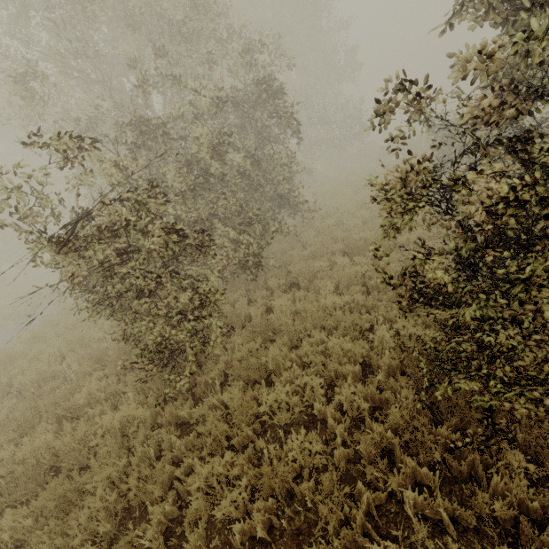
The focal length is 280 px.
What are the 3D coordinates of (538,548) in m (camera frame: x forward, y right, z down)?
(2.56, 2.37, 2.45)

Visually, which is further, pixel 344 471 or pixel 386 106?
pixel 344 471

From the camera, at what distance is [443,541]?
2.80 m

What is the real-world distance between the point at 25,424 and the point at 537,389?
8002 mm

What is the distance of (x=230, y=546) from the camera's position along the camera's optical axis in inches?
126

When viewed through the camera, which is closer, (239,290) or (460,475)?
(460,475)

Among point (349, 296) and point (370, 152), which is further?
point (370, 152)

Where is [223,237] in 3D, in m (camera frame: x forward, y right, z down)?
(7.16, -1.28, -0.94)

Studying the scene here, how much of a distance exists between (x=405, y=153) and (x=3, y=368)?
25.6 metres

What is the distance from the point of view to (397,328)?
17.3 feet

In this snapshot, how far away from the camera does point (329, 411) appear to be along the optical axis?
408 cm

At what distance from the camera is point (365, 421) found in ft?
12.7

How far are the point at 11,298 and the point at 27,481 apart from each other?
1428cm

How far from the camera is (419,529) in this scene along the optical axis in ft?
9.34

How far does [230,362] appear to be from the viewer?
5.85 m

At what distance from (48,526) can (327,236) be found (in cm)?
884

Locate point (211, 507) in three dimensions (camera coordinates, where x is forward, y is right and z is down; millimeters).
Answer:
(3545, -790, 2931)

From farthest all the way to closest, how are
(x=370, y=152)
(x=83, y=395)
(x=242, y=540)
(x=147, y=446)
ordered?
(x=370, y=152), (x=83, y=395), (x=147, y=446), (x=242, y=540)

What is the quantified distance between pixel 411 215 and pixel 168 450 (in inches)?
193

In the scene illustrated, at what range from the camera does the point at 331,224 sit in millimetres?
11433

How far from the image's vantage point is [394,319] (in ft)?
18.6

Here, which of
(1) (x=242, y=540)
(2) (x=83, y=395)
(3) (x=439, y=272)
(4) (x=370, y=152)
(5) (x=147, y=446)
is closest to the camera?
(3) (x=439, y=272)

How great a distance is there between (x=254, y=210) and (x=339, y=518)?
6175 mm
